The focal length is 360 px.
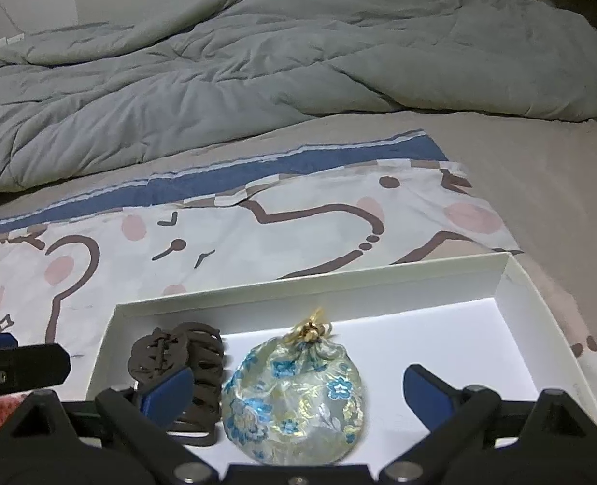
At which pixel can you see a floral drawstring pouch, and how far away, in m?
(296, 401), 0.196 m

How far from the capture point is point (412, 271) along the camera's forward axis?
0.252m

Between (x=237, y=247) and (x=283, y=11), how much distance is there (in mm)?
649

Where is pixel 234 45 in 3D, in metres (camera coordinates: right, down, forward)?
(-0.126, -0.392, 0.626)

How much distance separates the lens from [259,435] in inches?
7.27

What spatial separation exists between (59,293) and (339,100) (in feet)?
1.648

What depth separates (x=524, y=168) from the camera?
44.7cm

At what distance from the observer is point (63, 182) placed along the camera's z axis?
544 millimetres

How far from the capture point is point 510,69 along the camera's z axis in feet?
1.885

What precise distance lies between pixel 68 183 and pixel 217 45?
15.80 inches

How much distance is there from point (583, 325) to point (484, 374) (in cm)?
9.3

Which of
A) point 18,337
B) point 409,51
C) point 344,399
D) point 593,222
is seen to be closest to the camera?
point 344,399

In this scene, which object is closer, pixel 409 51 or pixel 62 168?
pixel 62 168

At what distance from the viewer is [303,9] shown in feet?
2.299

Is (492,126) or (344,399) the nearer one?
(344,399)

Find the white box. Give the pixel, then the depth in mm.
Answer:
(527, 285), 223 mm

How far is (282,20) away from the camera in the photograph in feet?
2.277

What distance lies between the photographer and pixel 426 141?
0.483 m

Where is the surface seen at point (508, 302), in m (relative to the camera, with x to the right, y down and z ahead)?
(0.166, 0.044, 0.247)
